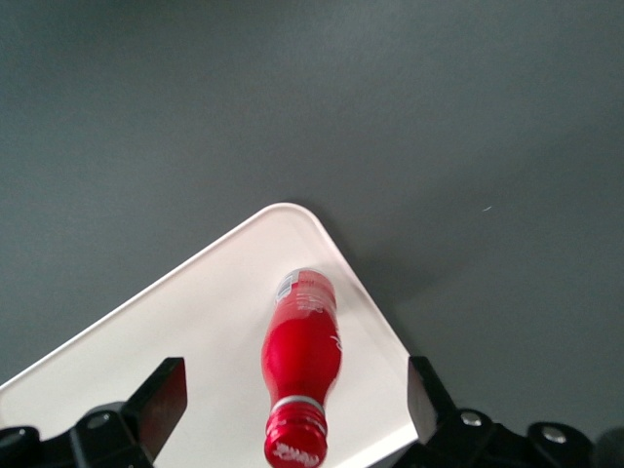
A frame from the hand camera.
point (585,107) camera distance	0.317 meters
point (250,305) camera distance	0.342 meters
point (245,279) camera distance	0.337 meters
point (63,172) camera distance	0.315 meters
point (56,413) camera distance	0.359 meters
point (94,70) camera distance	0.300 meters
